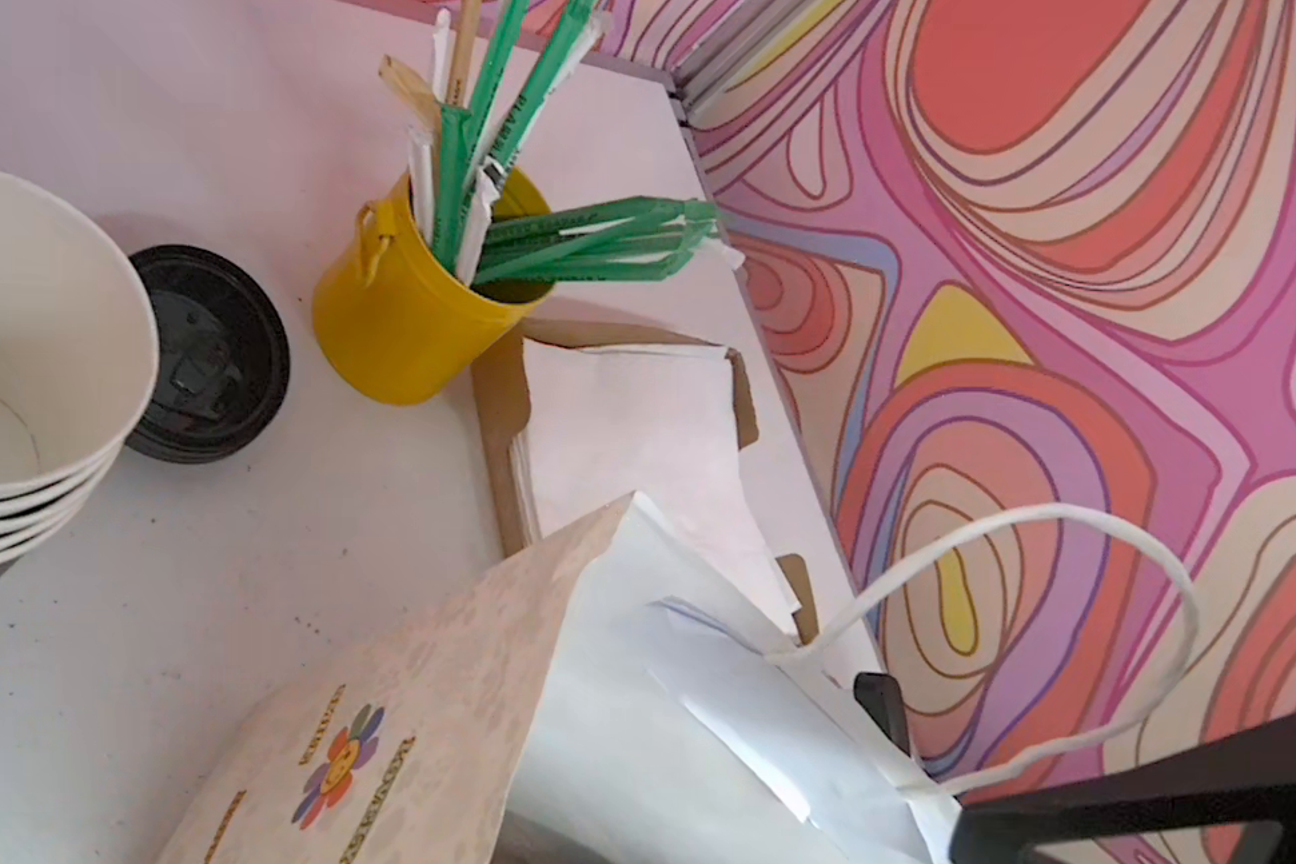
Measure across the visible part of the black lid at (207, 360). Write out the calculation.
Real span ~ 9.3 cm
Opposite edges: (206, 461), (210, 253)
Span in pixels = sqrt((210 - 206)**2 + (461 - 253)**2) = 208 px
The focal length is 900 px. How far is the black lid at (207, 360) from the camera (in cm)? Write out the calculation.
Depth = focal length * real span / span in pixels = 900 * 9.3 / 208 = 40.2 cm
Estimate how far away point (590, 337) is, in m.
0.59
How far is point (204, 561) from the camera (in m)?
0.42
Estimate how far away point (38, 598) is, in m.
0.38
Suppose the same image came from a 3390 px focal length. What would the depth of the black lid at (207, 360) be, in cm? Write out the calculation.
Depth = focal length * real span / span in pixels = 3390 * 9.3 / 208 = 151.6 cm
